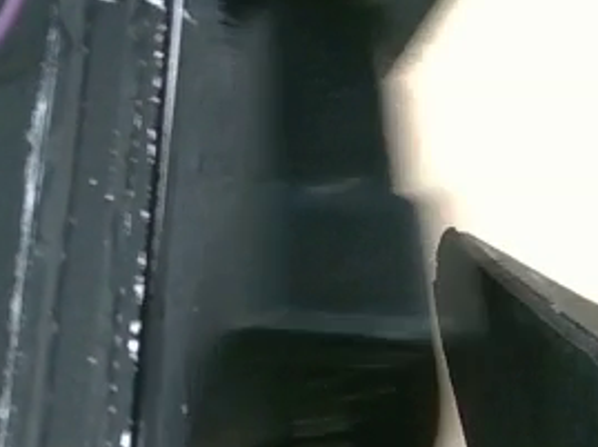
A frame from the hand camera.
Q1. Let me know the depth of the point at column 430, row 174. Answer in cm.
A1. 38.7

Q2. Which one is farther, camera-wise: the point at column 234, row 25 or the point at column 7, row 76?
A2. point at column 7, row 76

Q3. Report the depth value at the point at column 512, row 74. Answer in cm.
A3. 38.7

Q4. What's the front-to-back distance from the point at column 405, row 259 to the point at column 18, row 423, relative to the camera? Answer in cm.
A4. 30.6

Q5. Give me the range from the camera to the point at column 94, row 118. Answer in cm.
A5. 42.5

